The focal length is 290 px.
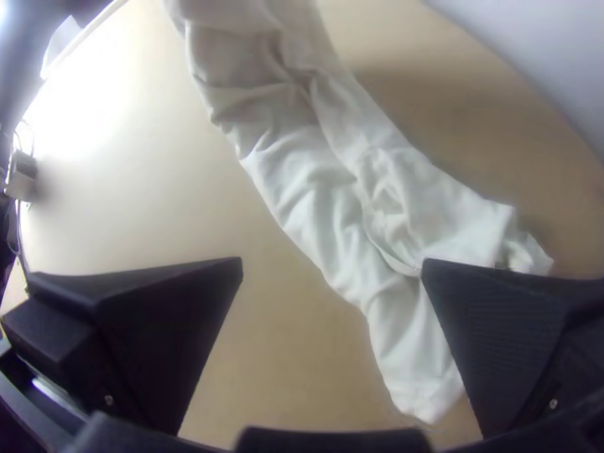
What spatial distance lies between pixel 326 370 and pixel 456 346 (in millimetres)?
186

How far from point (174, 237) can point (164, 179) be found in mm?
69

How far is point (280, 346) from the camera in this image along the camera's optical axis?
248mm

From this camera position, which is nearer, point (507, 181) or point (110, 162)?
point (507, 181)

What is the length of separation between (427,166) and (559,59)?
317 millimetres

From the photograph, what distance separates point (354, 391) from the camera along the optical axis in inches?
9.08

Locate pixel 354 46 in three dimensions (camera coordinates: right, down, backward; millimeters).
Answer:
(58, -211, -287)

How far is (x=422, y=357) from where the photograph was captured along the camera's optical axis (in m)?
0.174

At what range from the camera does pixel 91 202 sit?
1.027 feet

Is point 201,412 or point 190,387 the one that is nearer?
point 190,387

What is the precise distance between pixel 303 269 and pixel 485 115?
0.823 ft

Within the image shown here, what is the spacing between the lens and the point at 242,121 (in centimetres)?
26.4

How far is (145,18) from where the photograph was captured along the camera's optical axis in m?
0.373

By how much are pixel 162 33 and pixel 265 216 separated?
36.7 cm

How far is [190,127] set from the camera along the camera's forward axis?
302 mm

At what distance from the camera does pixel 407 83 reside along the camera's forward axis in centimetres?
26.9

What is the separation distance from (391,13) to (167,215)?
374 millimetres

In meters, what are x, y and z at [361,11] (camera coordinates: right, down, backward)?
(0.071, -0.282, -0.297)

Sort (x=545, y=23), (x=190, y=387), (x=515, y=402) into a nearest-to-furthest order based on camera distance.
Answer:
(x=515, y=402) → (x=190, y=387) → (x=545, y=23)

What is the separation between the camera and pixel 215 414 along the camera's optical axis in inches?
9.70

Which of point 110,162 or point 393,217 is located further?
point 110,162

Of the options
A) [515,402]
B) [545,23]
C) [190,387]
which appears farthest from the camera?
[545,23]

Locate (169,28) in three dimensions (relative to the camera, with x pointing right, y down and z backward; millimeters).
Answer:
(-230, -310, -350)
